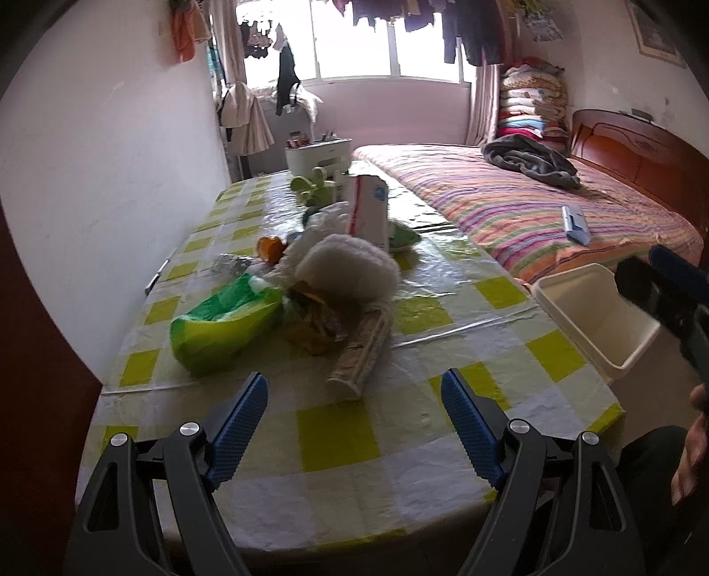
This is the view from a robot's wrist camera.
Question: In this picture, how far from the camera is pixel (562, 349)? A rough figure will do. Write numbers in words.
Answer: Twenty-two centimetres

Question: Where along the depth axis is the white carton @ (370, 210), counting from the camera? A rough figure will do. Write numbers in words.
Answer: Thirty centimetres

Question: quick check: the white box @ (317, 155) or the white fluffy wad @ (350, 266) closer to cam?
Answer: The white fluffy wad

